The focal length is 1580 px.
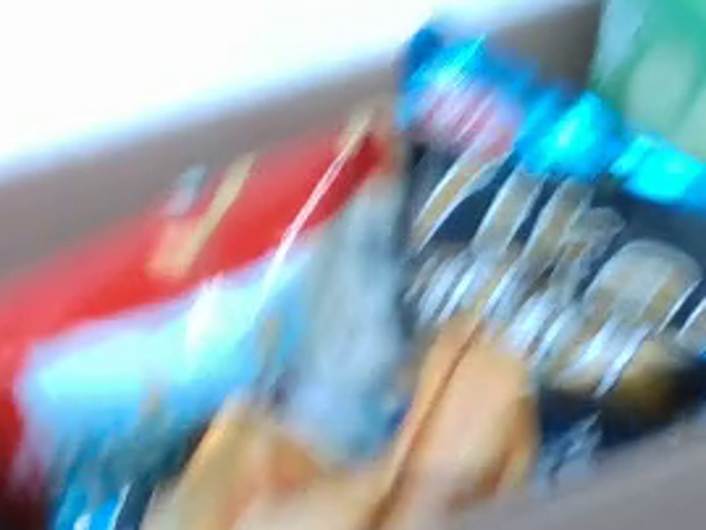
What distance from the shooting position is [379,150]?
438mm

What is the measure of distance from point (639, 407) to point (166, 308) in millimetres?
122

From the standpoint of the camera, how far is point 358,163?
43.4cm

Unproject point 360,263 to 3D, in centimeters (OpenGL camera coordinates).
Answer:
(0.2, 0.0, -41.5)

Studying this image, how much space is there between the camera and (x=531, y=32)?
48.0 cm

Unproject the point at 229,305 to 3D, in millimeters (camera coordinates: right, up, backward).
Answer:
(-31, -10, -405)

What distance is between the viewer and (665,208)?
0.400m

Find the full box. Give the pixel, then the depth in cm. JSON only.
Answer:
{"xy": [468, 476], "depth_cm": 36.2}

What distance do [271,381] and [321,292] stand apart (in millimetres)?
28

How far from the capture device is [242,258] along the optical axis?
1.366ft

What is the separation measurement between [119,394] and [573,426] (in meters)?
0.112

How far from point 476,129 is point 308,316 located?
0.225 feet

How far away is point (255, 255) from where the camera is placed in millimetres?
417

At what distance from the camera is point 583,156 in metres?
0.412

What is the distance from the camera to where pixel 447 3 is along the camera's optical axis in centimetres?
47.1
